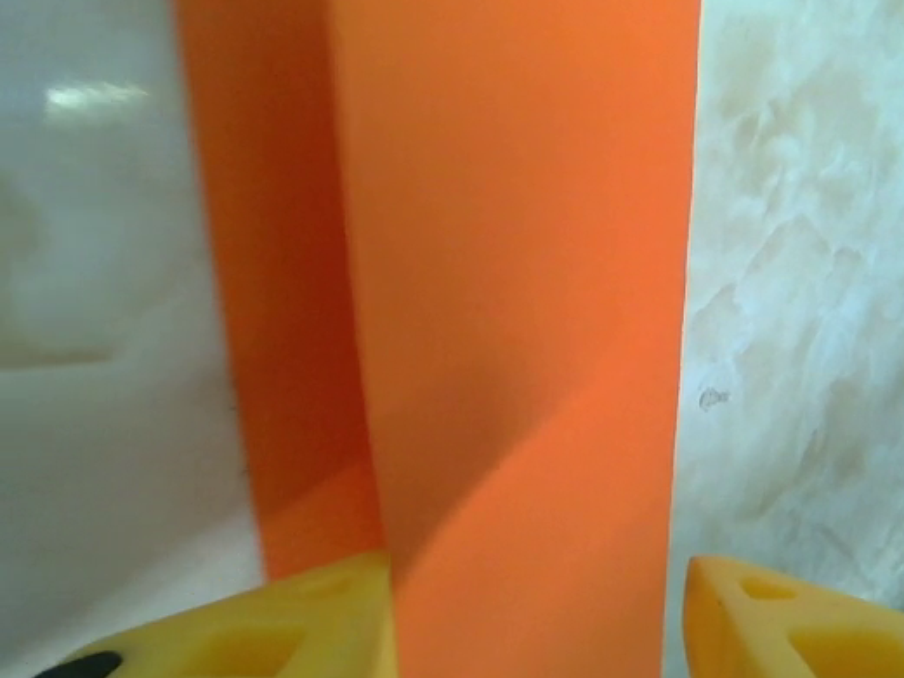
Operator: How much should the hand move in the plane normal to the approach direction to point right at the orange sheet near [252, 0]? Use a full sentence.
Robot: To center the orange sheet near [252, 0] on the tool axis, the gripper moves 3.6 centimeters left and 7.3 centimeters up.
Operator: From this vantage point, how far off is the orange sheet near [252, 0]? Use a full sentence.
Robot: The camera sees the orange sheet near [252, 0] at a depth of 8.1 centimeters.
